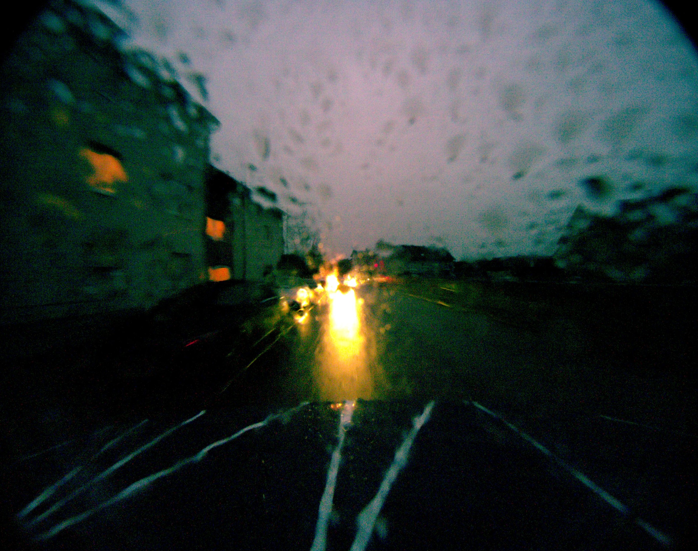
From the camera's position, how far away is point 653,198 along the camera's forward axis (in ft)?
102

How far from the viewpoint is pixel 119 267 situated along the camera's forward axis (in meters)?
7.26

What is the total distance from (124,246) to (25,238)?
80.0 inches

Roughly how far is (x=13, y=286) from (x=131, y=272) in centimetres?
243

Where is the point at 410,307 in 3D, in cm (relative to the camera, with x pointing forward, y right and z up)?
(1234, 303, -150)

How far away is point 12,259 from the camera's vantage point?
16.8 ft

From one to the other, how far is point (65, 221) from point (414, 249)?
77.3 m

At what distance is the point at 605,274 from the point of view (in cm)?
2998

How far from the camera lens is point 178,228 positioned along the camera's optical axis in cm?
920

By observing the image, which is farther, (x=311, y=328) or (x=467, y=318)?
(x=467, y=318)

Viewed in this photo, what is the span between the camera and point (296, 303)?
1046cm

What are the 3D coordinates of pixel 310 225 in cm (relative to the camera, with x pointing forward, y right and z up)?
(1664, -272, 355)

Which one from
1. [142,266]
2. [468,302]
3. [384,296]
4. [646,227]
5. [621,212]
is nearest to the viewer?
[142,266]

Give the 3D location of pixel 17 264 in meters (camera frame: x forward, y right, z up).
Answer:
(5.20, -7.05, 0.29)

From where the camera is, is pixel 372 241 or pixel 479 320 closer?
pixel 479 320

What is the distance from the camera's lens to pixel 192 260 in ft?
32.4

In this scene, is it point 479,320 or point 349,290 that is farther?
point 349,290

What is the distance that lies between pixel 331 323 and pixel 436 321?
3710mm

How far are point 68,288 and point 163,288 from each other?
2800 millimetres

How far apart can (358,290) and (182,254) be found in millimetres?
19587

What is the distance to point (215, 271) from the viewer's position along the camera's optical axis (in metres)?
12.0

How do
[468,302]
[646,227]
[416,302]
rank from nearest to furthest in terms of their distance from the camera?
[468,302] < [416,302] < [646,227]

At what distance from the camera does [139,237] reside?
25.3 feet
